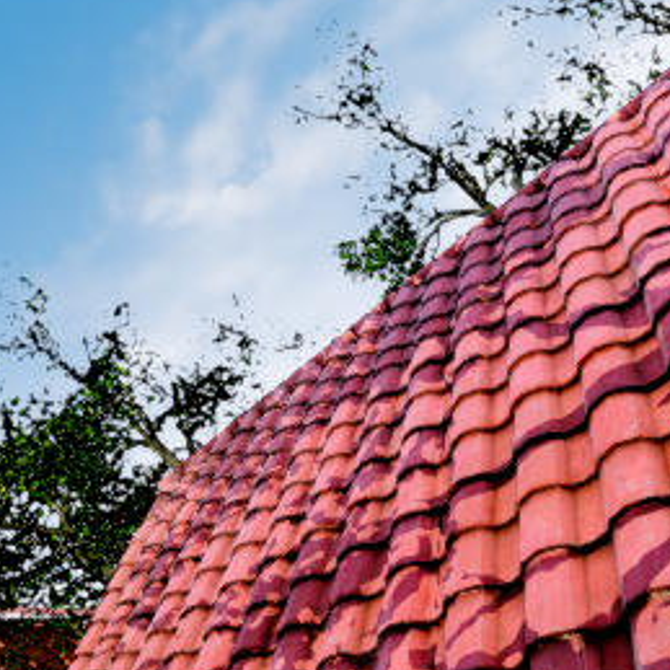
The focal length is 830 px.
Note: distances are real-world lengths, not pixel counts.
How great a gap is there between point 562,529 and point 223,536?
4.25 m

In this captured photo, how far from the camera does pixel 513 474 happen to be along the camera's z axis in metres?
5.27

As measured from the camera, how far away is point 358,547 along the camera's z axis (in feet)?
19.1

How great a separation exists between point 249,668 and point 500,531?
2.08m

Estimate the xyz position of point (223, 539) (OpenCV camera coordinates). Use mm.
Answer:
(-1108, 2015, 7859)

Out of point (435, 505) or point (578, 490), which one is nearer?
point (578, 490)

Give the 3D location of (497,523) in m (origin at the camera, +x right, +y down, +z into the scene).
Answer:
(0.90, 1.12, 4.94)

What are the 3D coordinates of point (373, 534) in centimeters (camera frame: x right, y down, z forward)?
(24, 143, 588)

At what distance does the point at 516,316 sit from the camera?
6.60 meters

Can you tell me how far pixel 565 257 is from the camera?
6759mm

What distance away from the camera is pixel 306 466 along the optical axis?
25.2 ft

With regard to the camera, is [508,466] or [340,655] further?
[508,466]

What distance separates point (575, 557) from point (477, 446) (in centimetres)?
147

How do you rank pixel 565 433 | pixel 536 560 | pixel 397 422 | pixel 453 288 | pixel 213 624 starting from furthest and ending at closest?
1. pixel 453 288
2. pixel 397 422
3. pixel 213 624
4. pixel 565 433
5. pixel 536 560

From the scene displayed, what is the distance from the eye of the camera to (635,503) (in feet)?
13.6

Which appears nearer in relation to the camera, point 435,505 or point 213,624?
point 435,505

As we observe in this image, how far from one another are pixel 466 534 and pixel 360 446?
218 cm

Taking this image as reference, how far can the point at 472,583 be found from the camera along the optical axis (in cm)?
456

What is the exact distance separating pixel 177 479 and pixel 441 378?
5372 mm

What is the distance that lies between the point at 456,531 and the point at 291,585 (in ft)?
5.44

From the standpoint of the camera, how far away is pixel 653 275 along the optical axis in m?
5.66

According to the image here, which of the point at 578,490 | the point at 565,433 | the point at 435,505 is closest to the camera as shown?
the point at 578,490

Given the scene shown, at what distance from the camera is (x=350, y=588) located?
5.42 meters
